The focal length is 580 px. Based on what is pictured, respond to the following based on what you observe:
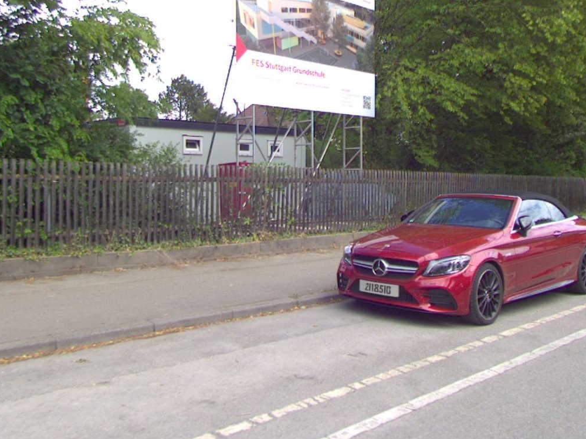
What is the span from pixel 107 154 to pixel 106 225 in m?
1.08

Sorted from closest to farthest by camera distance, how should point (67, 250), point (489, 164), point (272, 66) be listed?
point (67, 250) < point (272, 66) < point (489, 164)

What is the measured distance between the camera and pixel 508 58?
1507 centimetres

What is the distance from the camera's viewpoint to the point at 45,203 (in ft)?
24.9

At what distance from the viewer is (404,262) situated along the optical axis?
6.47m

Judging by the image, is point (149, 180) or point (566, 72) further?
point (566, 72)

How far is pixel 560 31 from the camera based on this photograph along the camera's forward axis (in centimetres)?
1427

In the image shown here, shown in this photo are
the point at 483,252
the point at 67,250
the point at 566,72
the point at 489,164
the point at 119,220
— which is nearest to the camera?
the point at 483,252

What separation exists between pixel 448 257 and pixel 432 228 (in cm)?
70

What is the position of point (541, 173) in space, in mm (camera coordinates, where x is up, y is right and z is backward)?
(1326, 7251, -17628)

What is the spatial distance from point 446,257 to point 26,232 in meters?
5.22

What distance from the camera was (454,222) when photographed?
7.68 meters

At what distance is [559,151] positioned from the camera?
68.6ft

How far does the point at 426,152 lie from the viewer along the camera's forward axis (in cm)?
1619

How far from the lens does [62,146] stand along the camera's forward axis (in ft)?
28.7

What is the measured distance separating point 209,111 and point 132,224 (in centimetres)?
5298

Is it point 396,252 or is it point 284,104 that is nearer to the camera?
point 396,252

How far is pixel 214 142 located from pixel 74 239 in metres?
7.62

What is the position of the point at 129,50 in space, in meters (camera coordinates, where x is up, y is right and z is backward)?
(2.36, -2.39, -8.19)

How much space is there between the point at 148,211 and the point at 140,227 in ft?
2.88

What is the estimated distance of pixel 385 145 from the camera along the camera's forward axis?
1927 centimetres

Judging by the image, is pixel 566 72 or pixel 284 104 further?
pixel 566 72

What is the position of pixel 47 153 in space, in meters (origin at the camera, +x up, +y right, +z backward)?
(0.84, -3.25, -7.45)
